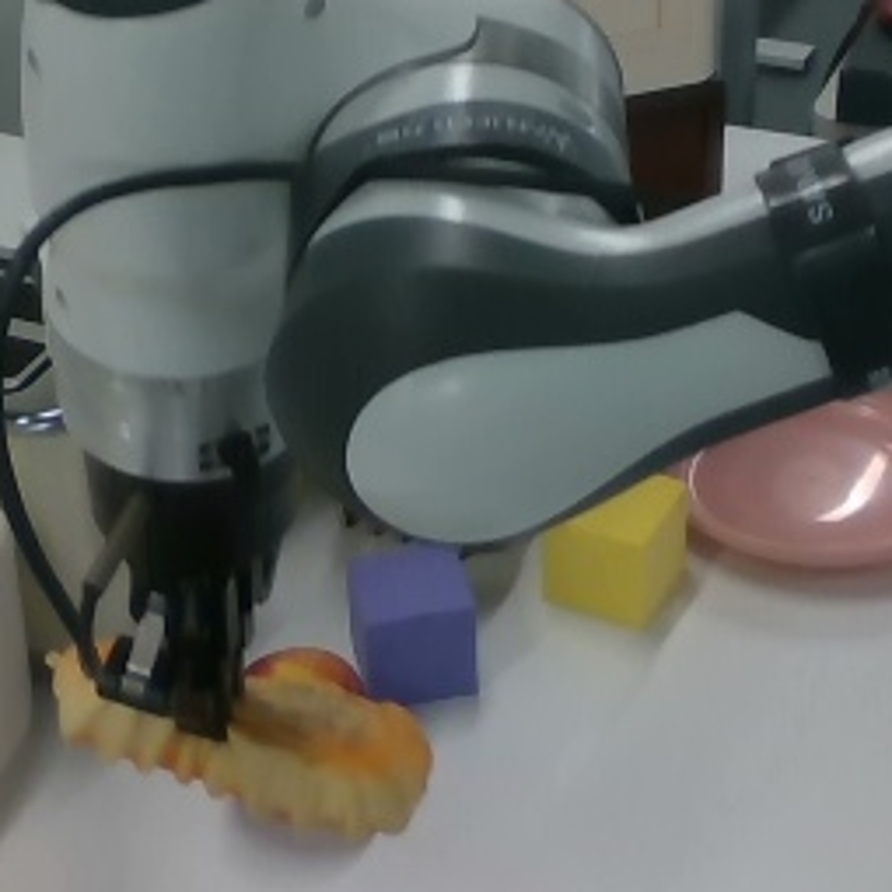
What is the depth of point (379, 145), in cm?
57.6
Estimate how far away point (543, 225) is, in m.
0.541
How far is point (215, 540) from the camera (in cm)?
71.1
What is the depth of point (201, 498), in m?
0.695
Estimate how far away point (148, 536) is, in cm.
71.2
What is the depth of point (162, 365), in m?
0.644
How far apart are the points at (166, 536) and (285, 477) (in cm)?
4.4
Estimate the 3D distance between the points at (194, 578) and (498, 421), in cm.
23.0
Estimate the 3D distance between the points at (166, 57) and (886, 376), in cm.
20.4
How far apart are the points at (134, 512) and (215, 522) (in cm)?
2.7
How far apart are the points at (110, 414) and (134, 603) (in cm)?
9.7
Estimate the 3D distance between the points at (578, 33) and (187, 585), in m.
0.238
